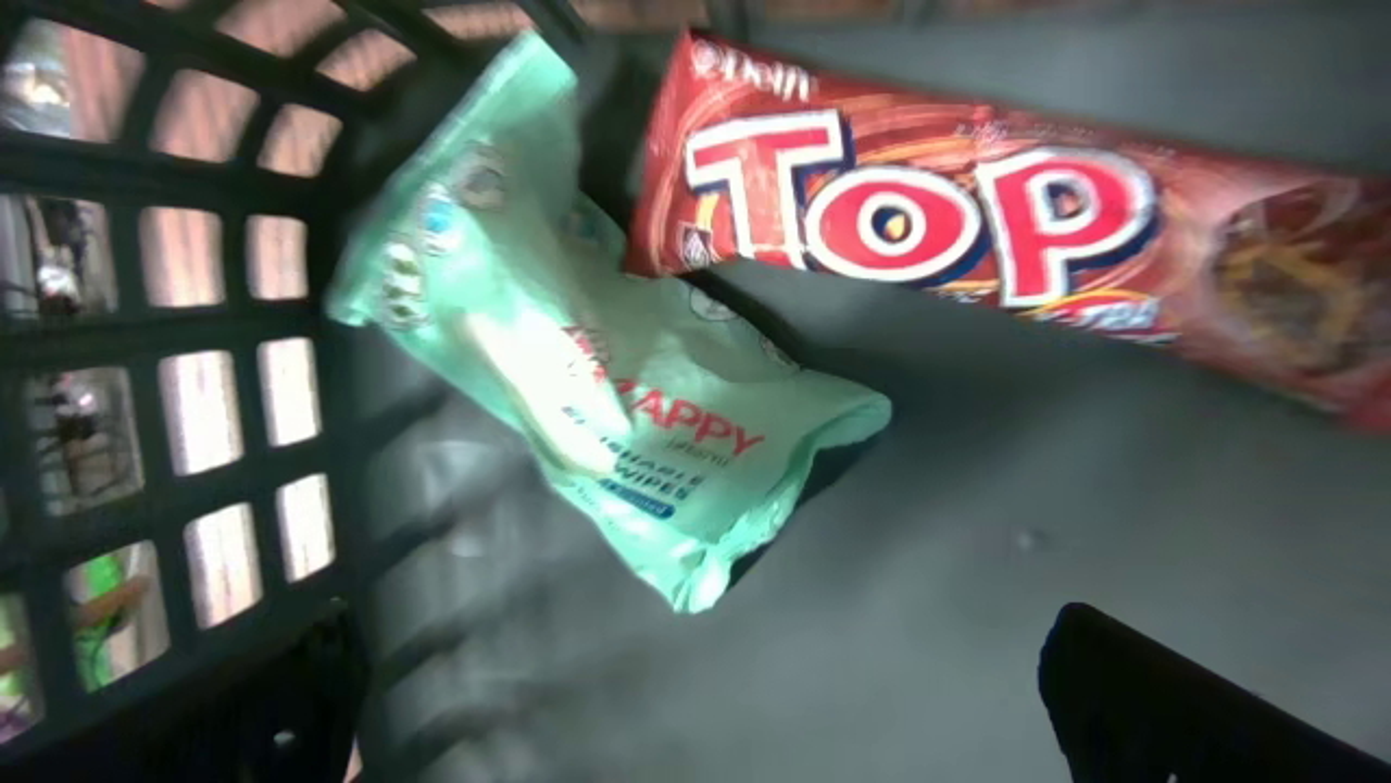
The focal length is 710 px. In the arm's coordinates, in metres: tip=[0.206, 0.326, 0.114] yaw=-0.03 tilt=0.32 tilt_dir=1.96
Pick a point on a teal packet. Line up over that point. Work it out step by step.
Teal packet: pixel (674, 420)
Going straight down, the gripper lands at: (725, 535)
Error right in the image ≈ -0.012 m
Error up in the image ≈ 0.021 m
Image right, in the arm's axes = (cos(yaw), sin(yaw)) = (cos(-0.03), sin(-0.03)) = (1.000, -0.030)
Image up, in the arm's axes = (-sin(yaw), cos(yaw)) = (0.030, 1.000)
Move = error right × image right + error up × image up = -0.012 × (1.000, -0.030) + 0.021 × (0.030, 1.000) = (-0.011, 0.021) m
Goal = tip + move = (0.206, 0.326) + (-0.011, 0.021) = (0.195, 0.347) m
Distance to move = √((-0.011)² + 0.021²) = 0.024 m
Lined up to begin with (within 0.02 m)? 0.024 ≥ 0.02, so no
